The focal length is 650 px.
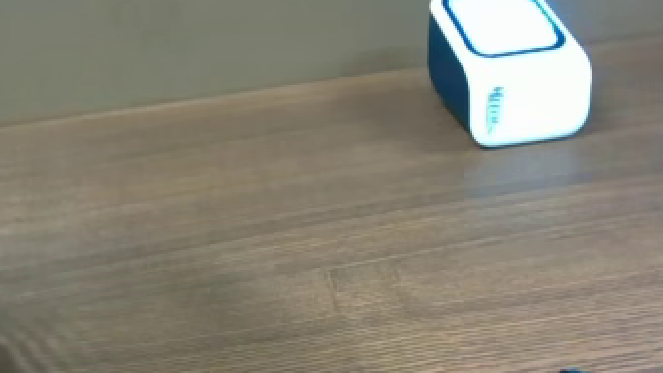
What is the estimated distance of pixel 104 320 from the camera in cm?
35.4

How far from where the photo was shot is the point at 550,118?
1.645 feet

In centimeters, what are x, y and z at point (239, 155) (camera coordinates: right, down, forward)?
(-7.5, -2.5, 51.1)

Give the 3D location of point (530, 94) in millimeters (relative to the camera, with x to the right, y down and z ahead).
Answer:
(138, -66, 489)

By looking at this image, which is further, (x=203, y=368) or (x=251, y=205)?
(x=251, y=205)

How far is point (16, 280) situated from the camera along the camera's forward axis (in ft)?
1.256

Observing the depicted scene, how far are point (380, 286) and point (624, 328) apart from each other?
120mm

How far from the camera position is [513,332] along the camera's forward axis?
0.348 metres

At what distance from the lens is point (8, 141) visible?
1.792 feet

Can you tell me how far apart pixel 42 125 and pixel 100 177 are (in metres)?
0.130

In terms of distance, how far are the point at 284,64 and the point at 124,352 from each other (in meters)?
0.352

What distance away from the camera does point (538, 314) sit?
1.178 ft

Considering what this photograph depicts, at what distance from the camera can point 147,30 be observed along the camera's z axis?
1.847 feet

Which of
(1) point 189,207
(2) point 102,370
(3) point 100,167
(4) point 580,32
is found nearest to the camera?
(2) point 102,370

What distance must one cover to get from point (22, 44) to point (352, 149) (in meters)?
0.308

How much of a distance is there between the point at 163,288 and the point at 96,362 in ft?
0.211

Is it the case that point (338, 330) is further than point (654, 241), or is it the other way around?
point (654, 241)

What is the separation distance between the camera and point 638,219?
0.428 meters

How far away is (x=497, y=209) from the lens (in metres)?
0.441

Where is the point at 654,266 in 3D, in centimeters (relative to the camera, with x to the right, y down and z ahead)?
(17.3, 4.4, 38.9)

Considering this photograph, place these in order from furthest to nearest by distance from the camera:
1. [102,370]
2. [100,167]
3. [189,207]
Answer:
1. [100,167]
2. [189,207]
3. [102,370]

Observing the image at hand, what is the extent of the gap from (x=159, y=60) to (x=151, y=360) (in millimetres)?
334

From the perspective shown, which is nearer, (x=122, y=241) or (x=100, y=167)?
(x=122, y=241)
